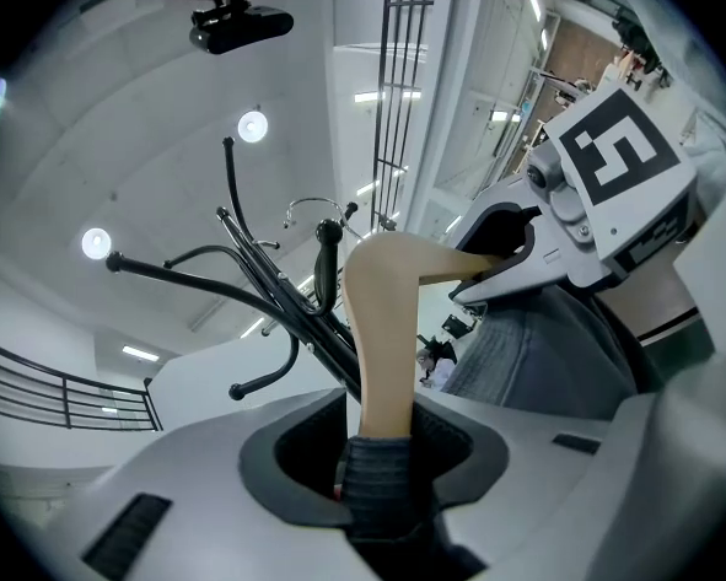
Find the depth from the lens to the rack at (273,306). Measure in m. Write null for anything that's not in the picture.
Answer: 0.21 m
